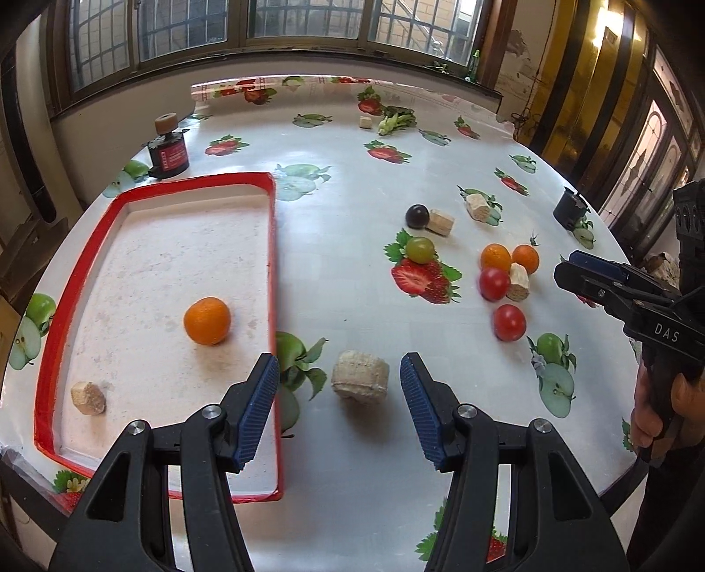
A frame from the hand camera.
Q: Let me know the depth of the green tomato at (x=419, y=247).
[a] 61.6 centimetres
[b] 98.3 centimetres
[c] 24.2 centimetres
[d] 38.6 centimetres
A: [c]
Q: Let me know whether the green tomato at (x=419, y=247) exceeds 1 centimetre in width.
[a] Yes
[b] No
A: [a]
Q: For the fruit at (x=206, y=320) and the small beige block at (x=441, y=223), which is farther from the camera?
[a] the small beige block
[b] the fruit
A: [a]
